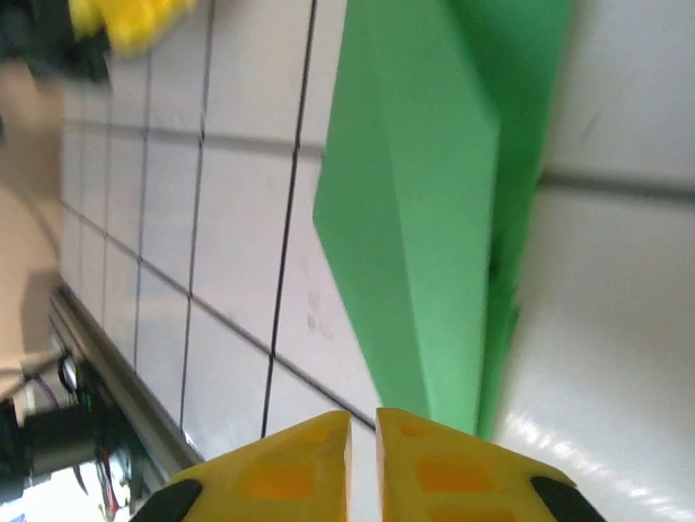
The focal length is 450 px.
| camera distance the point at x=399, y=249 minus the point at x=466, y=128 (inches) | 0.9 |
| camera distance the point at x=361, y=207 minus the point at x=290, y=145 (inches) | -1.3 |
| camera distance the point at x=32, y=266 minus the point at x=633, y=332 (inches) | 20.8 |
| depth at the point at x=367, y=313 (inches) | 6.7 |
